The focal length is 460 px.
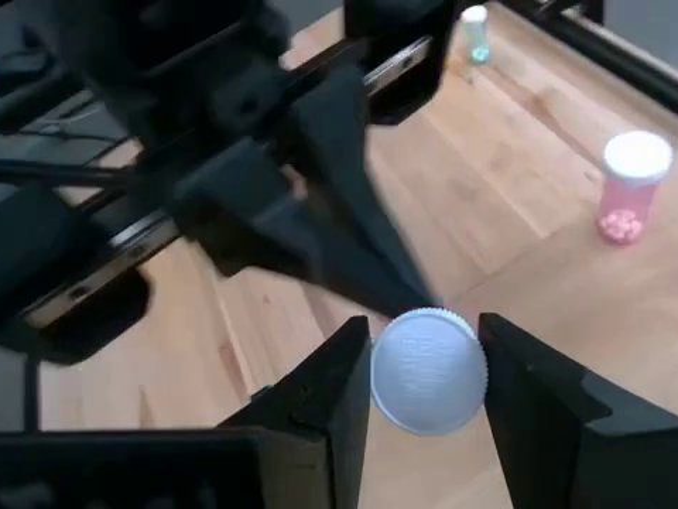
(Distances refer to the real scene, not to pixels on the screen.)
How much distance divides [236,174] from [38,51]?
0.897 metres

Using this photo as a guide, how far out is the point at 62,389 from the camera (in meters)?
0.534

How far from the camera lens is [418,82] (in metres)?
0.165

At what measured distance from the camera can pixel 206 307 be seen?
0.515 m

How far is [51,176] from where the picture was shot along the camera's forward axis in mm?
557

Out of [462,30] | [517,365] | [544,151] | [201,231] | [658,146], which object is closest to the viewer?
[517,365]

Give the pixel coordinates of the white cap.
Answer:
(428, 371)

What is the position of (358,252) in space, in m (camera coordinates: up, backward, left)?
(0.001, -0.147, -0.007)

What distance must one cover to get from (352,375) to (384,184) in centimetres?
44.6

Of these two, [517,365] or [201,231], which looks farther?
[201,231]

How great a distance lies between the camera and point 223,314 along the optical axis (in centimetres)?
50.0

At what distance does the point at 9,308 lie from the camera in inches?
5.57

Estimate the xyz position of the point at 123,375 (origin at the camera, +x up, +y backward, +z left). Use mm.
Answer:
(-129, -511, 228)

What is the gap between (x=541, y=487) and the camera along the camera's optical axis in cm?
6.8

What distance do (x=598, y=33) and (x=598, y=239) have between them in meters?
0.379

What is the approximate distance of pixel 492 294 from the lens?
0.244 m

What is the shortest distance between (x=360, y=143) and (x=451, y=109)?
0.421m

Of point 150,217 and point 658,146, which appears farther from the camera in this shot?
point 658,146
